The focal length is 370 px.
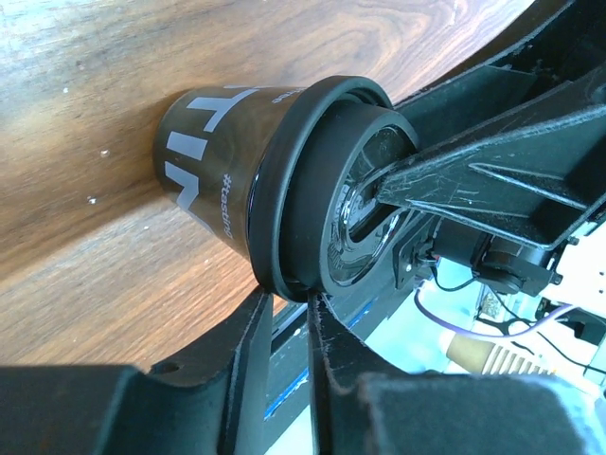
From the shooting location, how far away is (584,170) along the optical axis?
14.0cm

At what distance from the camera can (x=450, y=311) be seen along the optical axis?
0.736 m

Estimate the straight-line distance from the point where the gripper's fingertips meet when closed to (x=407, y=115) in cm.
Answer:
9.4

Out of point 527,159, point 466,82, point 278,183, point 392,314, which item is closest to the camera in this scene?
point 278,183

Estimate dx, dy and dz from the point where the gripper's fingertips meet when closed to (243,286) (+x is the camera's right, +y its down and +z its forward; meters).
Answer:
(-0.038, 0.015, 0.114)

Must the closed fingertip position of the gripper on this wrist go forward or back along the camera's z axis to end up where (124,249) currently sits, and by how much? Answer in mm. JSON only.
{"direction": "forward", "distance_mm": 37}

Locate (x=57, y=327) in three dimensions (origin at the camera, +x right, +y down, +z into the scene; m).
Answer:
(-0.119, 0.046, 0.173)

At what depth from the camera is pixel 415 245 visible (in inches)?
17.81

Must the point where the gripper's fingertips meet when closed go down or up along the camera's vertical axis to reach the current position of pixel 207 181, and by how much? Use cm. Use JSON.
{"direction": "up", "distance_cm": 4.3}

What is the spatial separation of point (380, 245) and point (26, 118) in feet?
0.479

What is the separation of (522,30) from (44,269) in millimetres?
229

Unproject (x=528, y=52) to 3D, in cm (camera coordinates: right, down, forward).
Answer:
(9.2, -7.5, 15.3)

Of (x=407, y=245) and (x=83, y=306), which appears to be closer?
(x=83, y=306)

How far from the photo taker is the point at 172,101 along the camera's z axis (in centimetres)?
17.8

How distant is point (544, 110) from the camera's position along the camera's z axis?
12.5 centimetres

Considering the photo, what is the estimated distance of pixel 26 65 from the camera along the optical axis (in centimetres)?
13.3

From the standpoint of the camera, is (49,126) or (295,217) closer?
(295,217)

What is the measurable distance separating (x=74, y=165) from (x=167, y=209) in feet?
0.163

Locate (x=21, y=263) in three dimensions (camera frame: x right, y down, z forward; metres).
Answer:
(-0.121, 0.014, 0.153)

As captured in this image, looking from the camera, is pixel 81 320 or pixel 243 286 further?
pixel 243 286

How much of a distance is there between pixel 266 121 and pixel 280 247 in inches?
1.68

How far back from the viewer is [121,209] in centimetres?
17.7

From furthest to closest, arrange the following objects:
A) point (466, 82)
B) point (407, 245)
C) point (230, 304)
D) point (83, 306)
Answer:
point (407, 245), point (230, 304), point (83, 306), point (466, 82)

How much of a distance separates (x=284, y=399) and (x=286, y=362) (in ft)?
0.140

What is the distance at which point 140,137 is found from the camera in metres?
0.172

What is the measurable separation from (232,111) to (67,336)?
5.39 inches

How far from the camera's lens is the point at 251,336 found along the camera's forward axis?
0.091m
